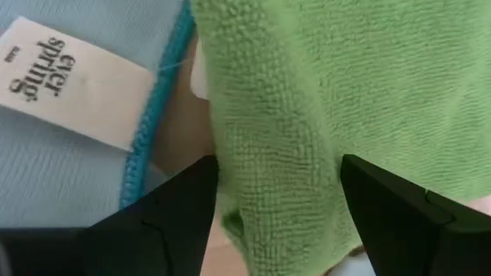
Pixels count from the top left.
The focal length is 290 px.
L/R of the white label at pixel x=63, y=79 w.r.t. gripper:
Left.
